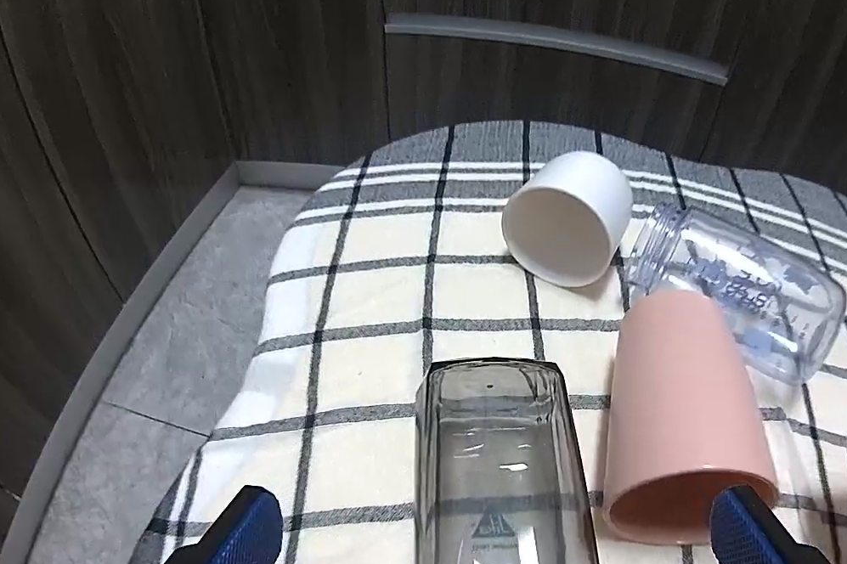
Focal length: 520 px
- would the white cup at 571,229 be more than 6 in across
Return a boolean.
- False
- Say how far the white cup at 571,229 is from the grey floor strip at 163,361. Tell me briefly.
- ~33.7 in
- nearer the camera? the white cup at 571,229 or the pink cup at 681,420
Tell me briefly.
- Going with the pink cup.
